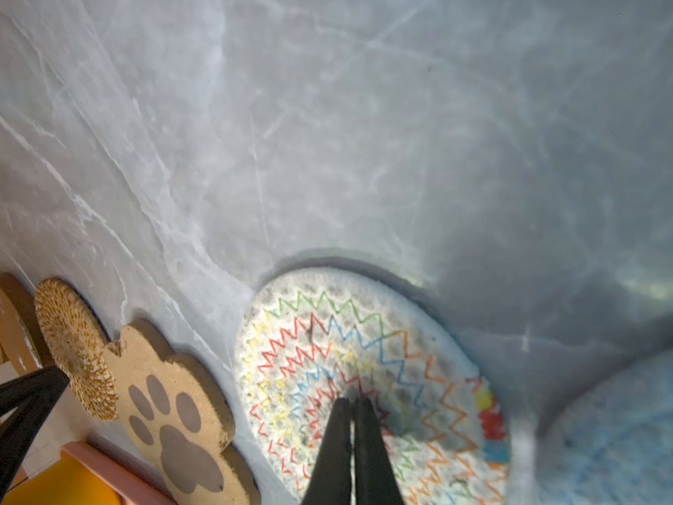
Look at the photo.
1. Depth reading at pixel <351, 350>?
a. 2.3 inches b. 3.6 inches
b.
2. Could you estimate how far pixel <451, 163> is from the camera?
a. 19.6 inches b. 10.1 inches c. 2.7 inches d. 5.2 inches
c.
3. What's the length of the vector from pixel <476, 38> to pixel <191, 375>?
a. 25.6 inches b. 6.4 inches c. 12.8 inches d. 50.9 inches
b.
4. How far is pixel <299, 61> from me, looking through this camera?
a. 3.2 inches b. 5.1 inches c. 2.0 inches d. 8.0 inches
a.
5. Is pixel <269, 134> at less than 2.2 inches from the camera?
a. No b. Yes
a.
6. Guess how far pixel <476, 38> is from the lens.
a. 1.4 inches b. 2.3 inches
b.
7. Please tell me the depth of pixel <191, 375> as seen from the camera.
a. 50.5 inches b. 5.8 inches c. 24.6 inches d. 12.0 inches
b.
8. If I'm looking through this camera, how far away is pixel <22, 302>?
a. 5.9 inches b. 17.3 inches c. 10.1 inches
c.
